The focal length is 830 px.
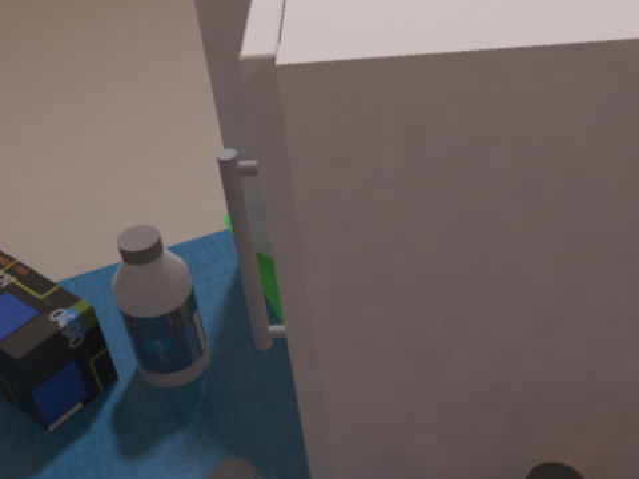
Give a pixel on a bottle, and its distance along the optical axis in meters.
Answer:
(159,309), 0.588 meters

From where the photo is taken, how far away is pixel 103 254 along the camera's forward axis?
5.799 ft

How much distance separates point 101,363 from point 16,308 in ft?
0.244

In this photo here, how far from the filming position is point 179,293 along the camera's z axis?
1.942ft

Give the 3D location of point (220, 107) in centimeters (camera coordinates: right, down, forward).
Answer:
(-7.9, -10.6, 66.4)

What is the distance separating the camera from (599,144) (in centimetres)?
31.7

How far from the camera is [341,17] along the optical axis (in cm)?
32.7

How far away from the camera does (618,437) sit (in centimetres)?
42.9

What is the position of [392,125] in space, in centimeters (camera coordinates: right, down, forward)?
(2.8, -4.3, 31.4)

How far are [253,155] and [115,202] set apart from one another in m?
1.313

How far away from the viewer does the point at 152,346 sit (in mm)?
609

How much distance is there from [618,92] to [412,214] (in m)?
0.093

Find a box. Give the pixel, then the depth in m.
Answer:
[16,331], 0.584 m

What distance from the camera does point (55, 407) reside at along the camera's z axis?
605mm

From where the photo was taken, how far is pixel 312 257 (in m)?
0.356
